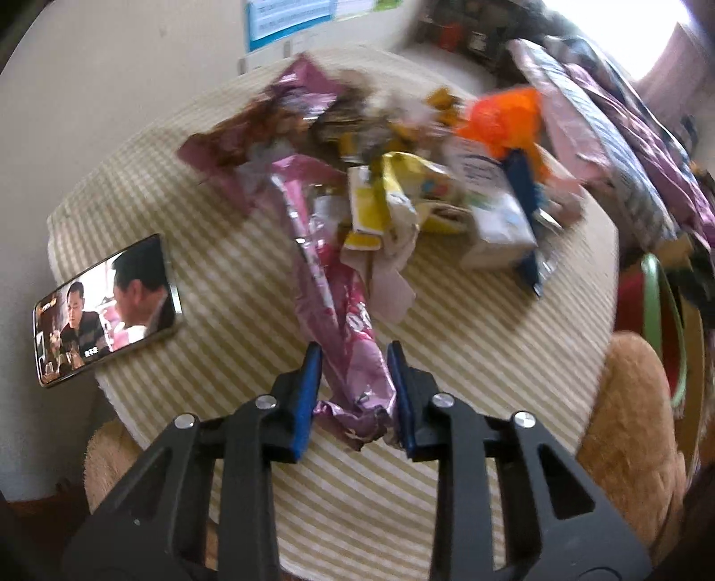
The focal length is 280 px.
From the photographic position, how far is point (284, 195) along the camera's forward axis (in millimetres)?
127

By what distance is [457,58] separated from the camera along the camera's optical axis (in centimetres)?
148.9

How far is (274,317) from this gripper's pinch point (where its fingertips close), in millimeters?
61

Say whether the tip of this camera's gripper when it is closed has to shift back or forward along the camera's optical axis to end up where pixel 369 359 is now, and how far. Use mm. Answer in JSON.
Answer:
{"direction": "back", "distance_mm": 29}

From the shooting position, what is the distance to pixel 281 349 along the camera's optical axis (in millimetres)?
156

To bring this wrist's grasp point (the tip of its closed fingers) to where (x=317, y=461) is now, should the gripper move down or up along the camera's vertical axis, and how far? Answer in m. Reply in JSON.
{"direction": "down", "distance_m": 0.069}

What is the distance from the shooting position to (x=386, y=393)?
9.3 cm

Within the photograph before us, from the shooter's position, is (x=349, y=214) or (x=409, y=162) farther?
(x=409, y=162)

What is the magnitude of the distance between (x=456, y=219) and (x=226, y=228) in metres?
0.164

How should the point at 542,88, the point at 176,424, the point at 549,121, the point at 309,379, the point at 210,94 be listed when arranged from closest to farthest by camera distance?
the point at 176,424, the point at 309,379, the point at 210,94, the point at 549,121, the point at 542,88

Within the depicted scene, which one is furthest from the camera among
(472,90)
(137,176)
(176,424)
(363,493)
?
(472,90)

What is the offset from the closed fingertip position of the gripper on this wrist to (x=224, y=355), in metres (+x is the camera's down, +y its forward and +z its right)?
(0.010, 0.018, -0.079)

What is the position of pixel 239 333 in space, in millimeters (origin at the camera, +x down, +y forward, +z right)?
(32, 155, -71)

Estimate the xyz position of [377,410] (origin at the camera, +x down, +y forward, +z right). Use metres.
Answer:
(0.046, 0.089, 0.008)

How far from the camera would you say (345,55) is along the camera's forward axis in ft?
1.054

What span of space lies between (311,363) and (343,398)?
0.75 inches

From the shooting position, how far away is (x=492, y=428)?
0.223 feet

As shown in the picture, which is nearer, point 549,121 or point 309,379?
point 309,379

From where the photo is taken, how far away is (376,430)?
89 millimetres

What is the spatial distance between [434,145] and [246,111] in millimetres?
144

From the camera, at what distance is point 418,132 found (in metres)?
0.192

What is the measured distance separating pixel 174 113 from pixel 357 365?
333 mm

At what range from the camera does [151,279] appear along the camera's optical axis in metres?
0.148

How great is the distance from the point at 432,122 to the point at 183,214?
0.727 feet

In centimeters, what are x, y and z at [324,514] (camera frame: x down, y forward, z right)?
(13.8, 11.9, -1.9)

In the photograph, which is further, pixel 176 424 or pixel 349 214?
pixel 349 214
